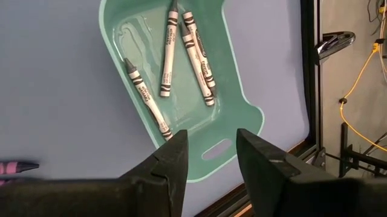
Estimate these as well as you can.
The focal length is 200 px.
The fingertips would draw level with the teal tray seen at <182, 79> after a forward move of 10.6 centimeters.
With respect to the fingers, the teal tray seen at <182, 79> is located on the left.
